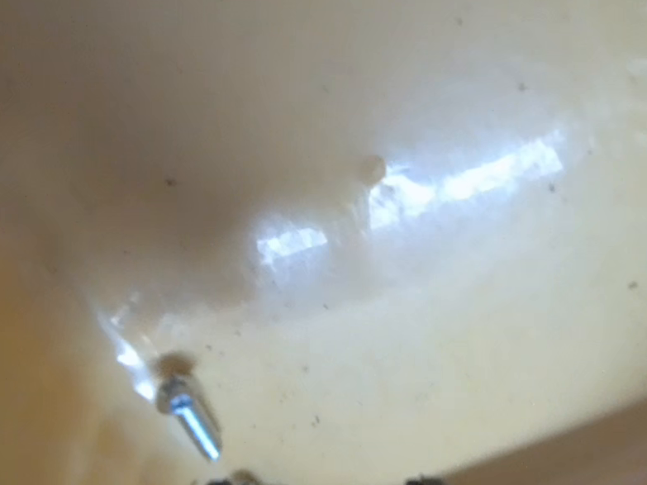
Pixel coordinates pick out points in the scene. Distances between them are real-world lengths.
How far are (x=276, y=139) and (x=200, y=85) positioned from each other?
17 millimetres

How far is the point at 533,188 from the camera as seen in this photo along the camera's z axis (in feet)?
0.378

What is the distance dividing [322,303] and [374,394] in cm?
2.9

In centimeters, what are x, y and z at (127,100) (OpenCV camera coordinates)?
(-3.5, -2.4, 9.8)

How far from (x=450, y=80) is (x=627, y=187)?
46 mm

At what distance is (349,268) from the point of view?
120 millimetres

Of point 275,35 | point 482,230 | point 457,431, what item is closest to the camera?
point 275,35

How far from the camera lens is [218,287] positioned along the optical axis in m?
0.119

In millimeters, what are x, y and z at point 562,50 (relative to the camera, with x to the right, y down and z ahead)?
(44, -34, 102)

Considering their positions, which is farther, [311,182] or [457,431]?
[457,431]

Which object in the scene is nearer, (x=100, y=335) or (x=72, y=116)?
(x=72, y=116)

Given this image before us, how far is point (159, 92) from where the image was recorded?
98mm

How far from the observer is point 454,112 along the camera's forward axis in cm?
10.6

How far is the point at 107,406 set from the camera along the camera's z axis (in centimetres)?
12.6

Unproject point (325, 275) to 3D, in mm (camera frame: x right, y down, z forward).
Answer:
(1, 6, 120)

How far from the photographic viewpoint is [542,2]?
97mm

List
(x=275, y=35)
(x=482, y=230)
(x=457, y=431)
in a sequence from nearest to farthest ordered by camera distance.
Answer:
(x=275, y=35), (x=482, y=230), (x=457, y=431)

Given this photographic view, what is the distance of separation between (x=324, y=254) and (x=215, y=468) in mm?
63

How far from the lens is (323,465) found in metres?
0.148

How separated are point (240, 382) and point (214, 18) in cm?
7.7

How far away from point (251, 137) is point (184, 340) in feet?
0.154

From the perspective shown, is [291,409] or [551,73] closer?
[551,73]

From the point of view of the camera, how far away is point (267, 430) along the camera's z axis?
0.140 meters
